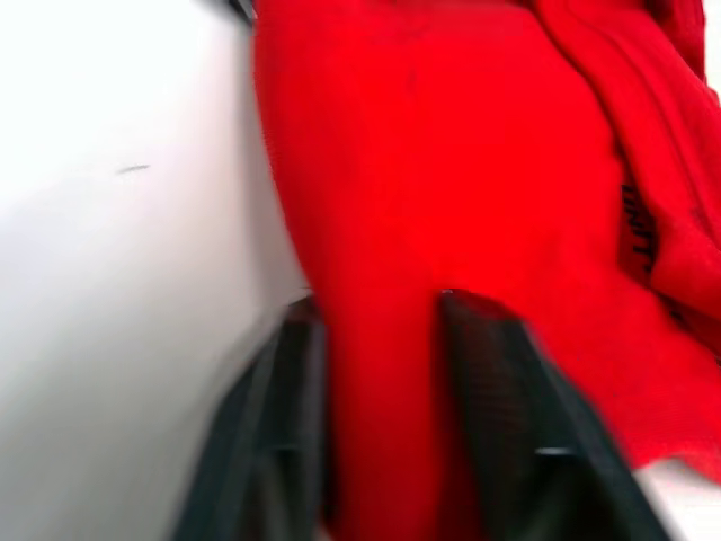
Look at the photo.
(1) Measured from the camera, is the surface at (318,296) farther than the surface at (641,227)?
Solution: No.
(2) Measured from the camera, is the surface at (312,386) farther than the surface at (676,55)?
Solution: No.
(3) Measured from the camera, is the surface at (406,72) farther than the surface at (444,276)?
Solution: Yes.
(4) How far off is the surface at (406,72) from the surface at (684,383)? Tell me briefly.
Solution: It comes to 4.3 in.
(5) Next, the distance between the surface at (312,386) and the surface at (676,55). Tell me briefly.
Solution: 7.8 in
